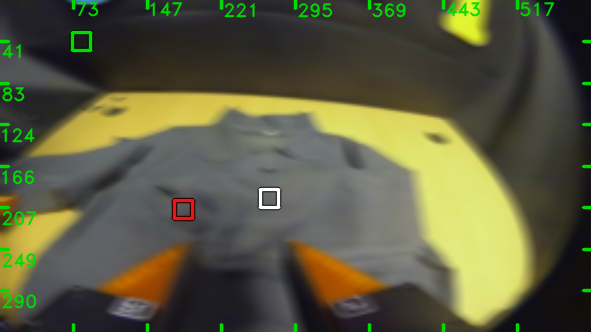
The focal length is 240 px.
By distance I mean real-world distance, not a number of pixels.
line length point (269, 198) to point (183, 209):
11.4 centimetres.
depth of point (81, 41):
30.5 centimetres.
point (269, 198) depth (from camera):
30.5 centimetres.
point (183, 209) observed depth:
26.0 centimetres.
